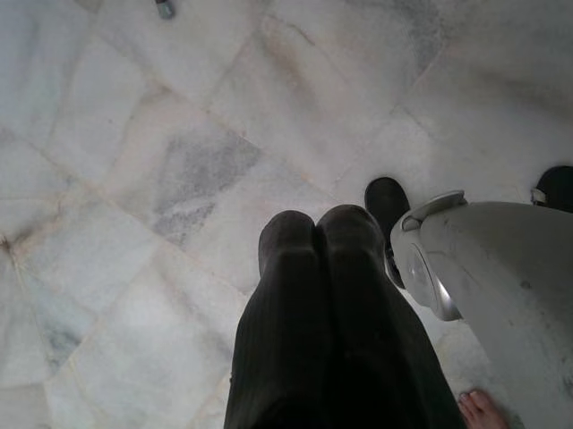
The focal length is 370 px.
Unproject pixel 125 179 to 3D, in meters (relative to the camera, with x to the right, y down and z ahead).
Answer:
(-0.309, -0.069, 0.683)

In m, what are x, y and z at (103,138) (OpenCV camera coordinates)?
(-0.351, -0.145, 0.680)

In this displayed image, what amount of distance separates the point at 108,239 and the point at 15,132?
0.928 ft

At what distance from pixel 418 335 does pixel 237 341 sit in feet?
0.12

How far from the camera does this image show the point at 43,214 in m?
0.72

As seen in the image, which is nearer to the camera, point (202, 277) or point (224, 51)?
point (224, 51)

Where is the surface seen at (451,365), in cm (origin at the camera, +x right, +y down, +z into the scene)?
(28.3, 26.3, 62.7)

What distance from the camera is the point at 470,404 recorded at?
0.61 metres

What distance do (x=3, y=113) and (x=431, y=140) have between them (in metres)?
0.81

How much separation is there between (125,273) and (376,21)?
643 millimetres

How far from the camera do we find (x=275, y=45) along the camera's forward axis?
0.61 metres

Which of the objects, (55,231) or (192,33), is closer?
(192,33)

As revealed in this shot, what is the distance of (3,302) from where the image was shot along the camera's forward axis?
774 mm

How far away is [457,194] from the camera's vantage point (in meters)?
0.26

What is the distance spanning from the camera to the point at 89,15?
0.65m

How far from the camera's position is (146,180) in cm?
67.6

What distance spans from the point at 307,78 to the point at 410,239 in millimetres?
407

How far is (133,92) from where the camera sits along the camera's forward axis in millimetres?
658

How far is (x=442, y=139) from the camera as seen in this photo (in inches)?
23.11

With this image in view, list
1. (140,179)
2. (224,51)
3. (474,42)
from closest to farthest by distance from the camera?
(474,42), (224,51), (140,179)

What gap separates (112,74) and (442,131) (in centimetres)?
59.2

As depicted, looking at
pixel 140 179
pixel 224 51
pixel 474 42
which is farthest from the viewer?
pixel 140 179
